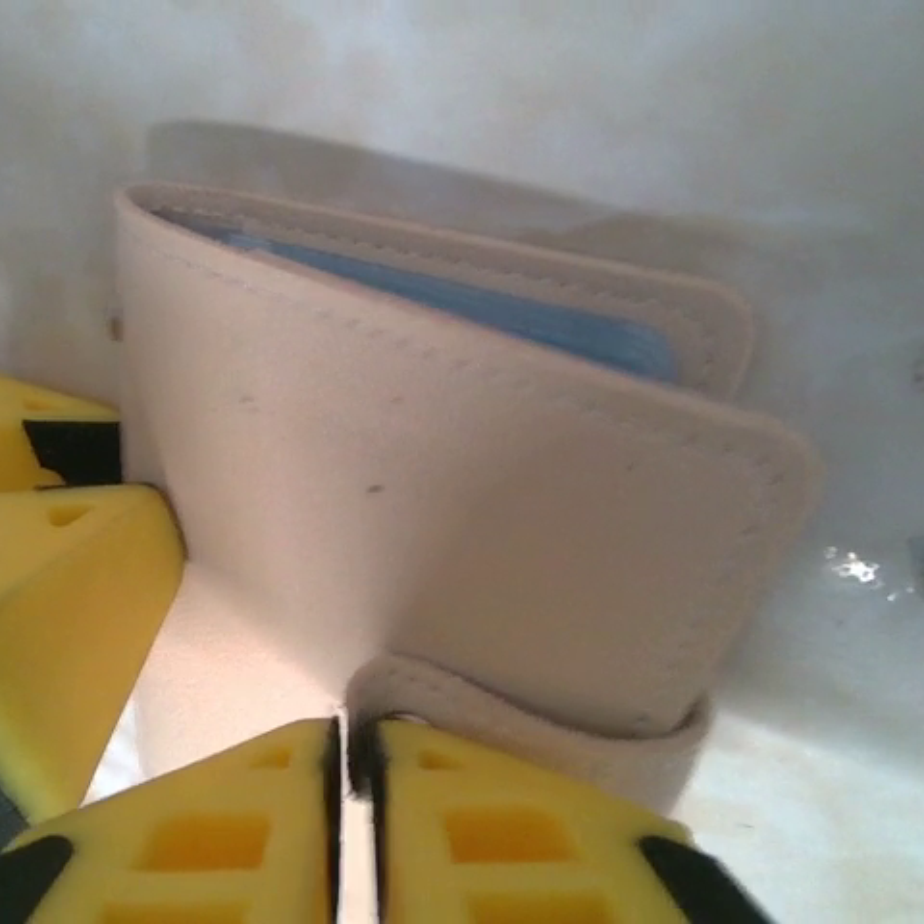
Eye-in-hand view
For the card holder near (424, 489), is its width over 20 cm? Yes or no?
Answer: no
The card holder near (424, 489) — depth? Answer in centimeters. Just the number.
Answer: 8.1
